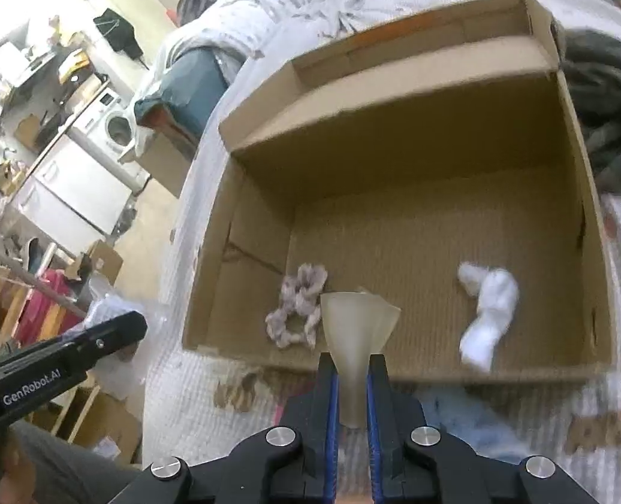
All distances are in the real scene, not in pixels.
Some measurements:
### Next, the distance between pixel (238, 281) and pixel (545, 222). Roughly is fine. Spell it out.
Twenty-six centimetres.

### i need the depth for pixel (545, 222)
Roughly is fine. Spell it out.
Twenty-four centimetres.

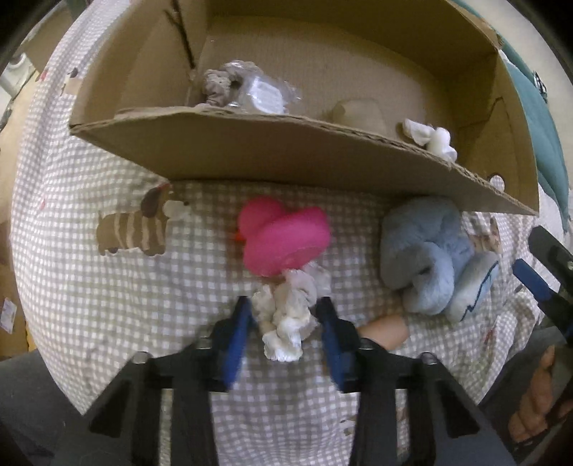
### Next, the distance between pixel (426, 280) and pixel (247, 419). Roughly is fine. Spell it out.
Thirteen centimetres.

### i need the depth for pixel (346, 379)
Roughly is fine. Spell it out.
Seven centimetres.

